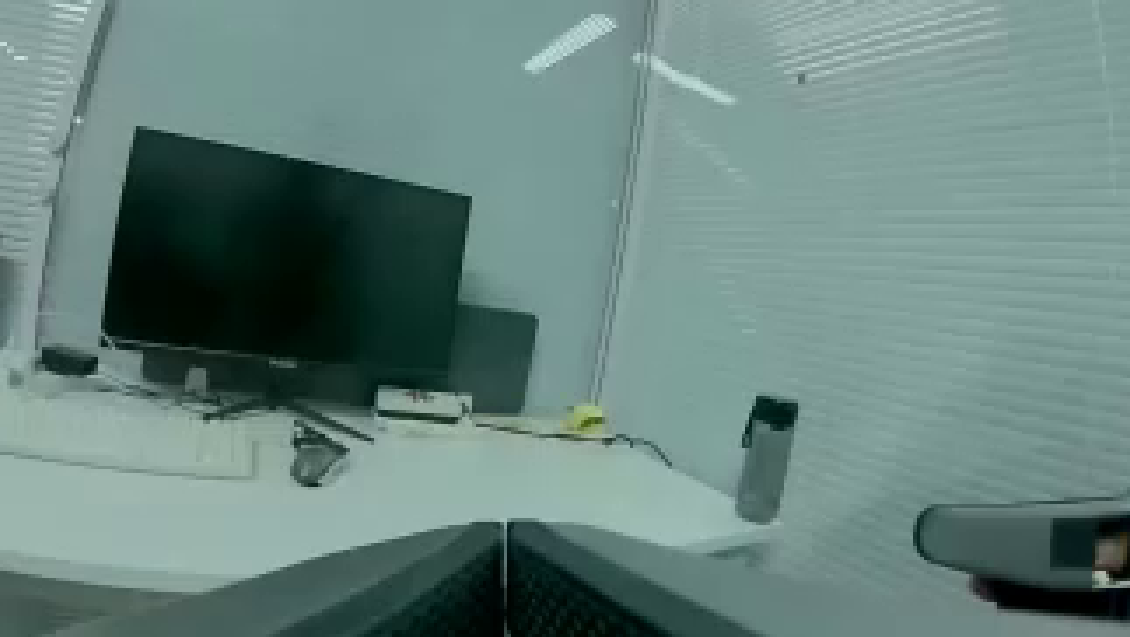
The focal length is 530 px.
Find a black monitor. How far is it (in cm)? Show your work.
Pixel: (292, 267)
Edge pixels: (116, 234), (458, 305)
Span in pixels = sqrt((458 - 116)**2 + (305 - 234)**2) = 349 px
True span ~ 61.6 cm
Distance = focal length * true span / span in pixels = 530 * 61.6 / 349 = 93.5 cm
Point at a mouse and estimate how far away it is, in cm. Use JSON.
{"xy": [313, 463], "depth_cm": 67.3}
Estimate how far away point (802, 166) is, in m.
0.899
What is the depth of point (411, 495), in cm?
70.4
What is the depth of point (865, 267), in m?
0.762
